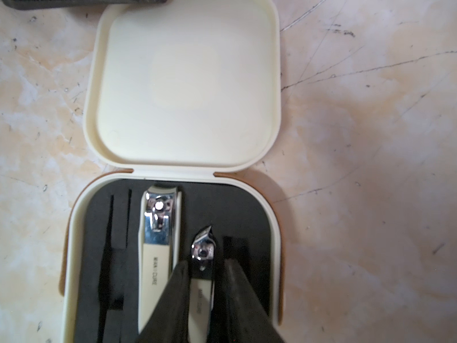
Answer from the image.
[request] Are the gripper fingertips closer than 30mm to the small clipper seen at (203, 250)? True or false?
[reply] true
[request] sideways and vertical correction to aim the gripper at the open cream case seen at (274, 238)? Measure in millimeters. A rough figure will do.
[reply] right 39mm / up 9mm
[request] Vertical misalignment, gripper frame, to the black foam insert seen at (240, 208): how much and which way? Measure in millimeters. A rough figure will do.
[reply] up 22mm
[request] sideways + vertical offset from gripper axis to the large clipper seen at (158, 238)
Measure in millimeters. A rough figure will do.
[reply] left 24mm / up 10mm
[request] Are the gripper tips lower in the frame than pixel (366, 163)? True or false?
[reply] true
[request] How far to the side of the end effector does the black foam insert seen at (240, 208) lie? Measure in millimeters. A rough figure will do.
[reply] right 20mm
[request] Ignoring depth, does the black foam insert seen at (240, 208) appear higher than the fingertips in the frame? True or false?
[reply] true
